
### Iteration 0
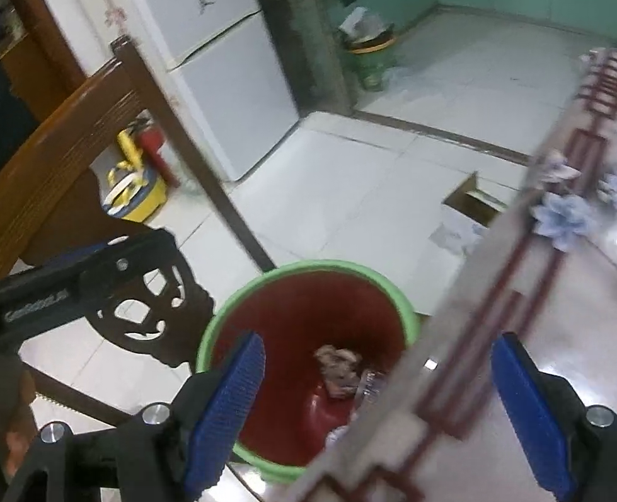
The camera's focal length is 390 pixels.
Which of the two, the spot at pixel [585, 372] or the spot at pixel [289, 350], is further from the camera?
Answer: the spot at pixel [289, 350]
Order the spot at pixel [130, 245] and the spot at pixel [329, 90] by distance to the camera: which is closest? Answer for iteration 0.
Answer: the spot at pixel [130, 245]
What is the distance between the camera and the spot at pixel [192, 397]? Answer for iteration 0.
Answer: 8.8 cm

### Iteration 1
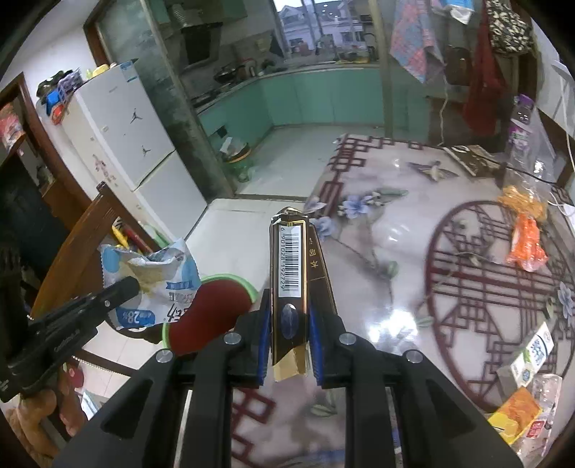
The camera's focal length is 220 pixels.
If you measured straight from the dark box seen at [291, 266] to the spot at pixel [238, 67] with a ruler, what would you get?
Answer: 281.7 cm
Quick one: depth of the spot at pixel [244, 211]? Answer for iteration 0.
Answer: 159.4 cm
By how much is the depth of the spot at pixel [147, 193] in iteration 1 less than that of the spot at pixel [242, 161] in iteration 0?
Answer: 41.2 cm

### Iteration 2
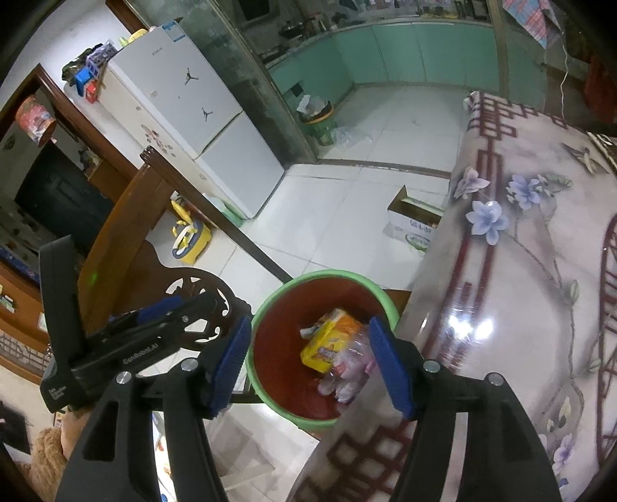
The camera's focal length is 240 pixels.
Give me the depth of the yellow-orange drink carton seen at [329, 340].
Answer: 44.5 cm
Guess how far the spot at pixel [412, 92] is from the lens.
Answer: 168.6 cm
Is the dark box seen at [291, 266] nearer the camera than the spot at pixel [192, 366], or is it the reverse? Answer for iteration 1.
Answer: the spot at pixel [192, 366]
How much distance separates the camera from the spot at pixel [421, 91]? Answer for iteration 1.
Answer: 72.1 cm

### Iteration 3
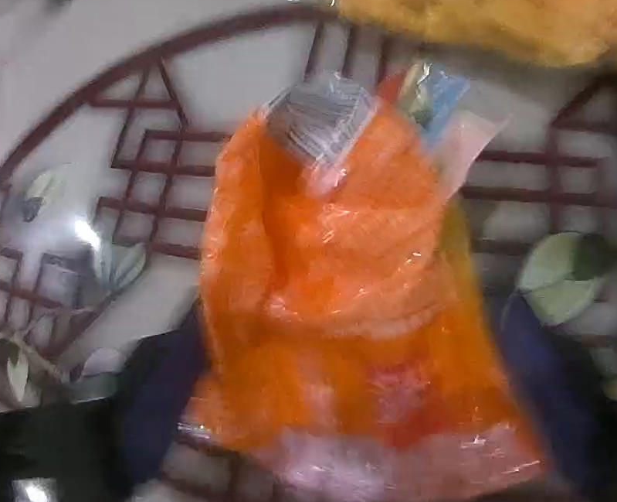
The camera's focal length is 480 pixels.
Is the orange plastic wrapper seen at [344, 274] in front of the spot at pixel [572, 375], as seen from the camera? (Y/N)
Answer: N
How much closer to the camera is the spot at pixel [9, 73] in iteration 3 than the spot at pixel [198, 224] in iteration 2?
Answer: 141.8 cm
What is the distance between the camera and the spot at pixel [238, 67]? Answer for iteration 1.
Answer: 194.1 cm
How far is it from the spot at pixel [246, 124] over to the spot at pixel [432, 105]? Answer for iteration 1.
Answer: 191.6 cm
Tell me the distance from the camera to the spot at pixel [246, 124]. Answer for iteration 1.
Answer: 214.2 cm
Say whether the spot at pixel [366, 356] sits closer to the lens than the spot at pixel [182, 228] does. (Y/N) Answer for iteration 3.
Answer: Y
